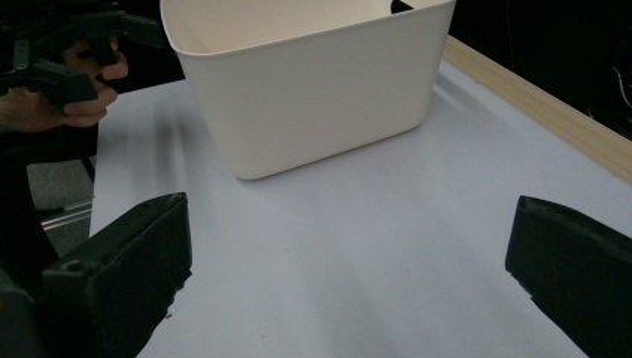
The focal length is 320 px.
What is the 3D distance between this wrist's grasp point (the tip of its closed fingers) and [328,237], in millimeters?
184

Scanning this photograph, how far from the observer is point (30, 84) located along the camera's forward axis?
0.800 feet

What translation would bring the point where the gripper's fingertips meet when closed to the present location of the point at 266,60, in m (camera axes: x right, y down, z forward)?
(-0.046, -0.099, 0.132)

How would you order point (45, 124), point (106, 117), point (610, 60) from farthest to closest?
1. point (610, 60)
2. point (106, 117)
3. point (45, 124)

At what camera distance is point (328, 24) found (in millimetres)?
436

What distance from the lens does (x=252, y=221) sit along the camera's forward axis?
12.16 inches

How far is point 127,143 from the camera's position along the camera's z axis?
15.68 inches

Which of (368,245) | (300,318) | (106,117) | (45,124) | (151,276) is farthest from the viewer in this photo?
(106,117)

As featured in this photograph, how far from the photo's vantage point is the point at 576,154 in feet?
1.110

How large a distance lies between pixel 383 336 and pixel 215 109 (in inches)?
8.54

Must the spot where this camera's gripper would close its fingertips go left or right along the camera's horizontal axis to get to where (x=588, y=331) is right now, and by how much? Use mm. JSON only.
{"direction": "right", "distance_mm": 44}

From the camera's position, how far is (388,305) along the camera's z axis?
9.66 inches

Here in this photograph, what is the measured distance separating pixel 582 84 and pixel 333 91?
4.115 feet

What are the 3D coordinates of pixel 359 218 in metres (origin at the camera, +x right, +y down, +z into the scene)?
(0.043, 0.036, 0.304)

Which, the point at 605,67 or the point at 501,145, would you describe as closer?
the point at 501,145

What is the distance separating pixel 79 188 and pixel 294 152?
127.0 cm

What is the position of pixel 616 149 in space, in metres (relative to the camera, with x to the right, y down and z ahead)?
(0.336, -0.034, 0.357)

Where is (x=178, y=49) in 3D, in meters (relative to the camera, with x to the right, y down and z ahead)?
(-0.099, -0.094, 0.234)

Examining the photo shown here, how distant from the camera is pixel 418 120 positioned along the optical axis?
0.371 meters

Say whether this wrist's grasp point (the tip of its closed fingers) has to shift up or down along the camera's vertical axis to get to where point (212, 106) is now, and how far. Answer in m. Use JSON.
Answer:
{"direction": "up", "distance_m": 0.068}

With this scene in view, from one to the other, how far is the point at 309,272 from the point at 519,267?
0.682ft

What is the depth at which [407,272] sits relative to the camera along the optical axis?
10.33 inches

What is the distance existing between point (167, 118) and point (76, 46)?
127 mm

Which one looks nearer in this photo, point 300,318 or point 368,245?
point 300,318

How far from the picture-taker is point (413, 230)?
29.0cm

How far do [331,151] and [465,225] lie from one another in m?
0.149

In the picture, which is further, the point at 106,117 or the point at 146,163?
the point at 106,117
